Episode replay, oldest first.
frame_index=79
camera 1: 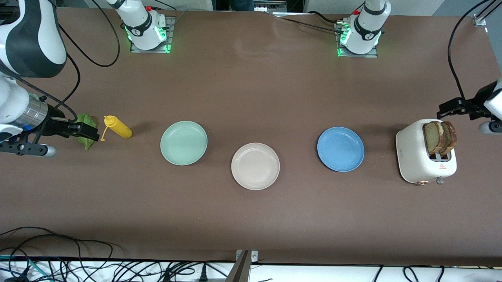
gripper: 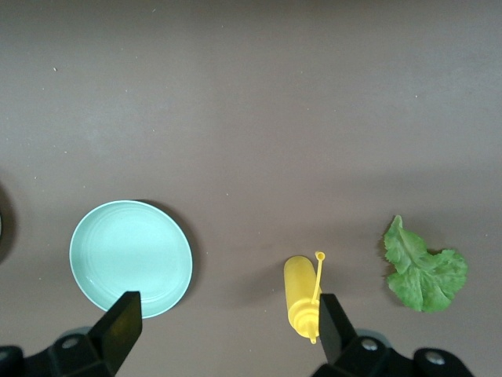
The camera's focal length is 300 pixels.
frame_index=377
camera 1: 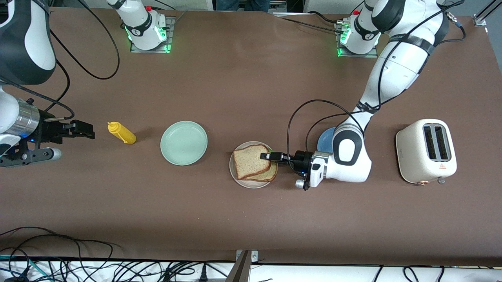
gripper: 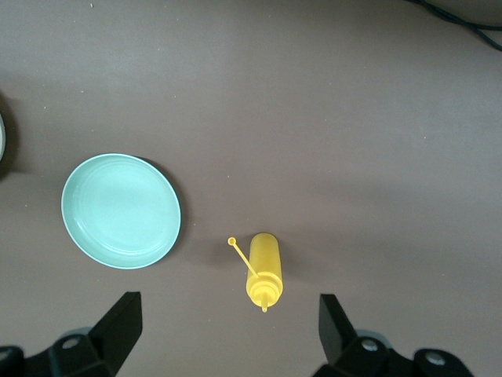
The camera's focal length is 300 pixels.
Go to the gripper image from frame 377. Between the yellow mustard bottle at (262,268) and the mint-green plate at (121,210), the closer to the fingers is the yellow mustard bottle.
